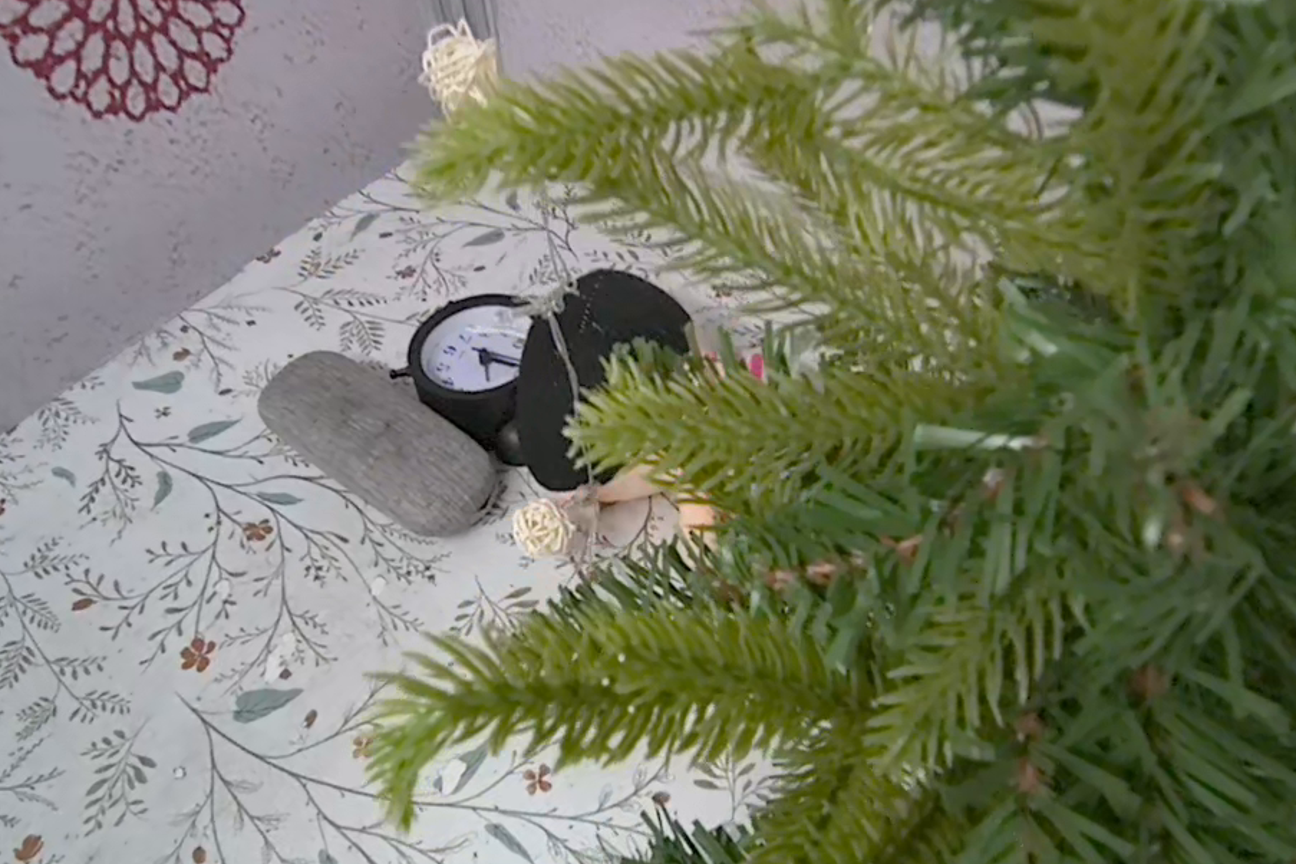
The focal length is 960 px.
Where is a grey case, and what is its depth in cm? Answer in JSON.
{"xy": [337, 409], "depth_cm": 54.6}
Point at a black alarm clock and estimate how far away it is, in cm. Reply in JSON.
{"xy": [471, 343], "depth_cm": 57.5}
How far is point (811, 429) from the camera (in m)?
0.165
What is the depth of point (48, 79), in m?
0.603
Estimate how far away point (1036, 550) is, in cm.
14.7
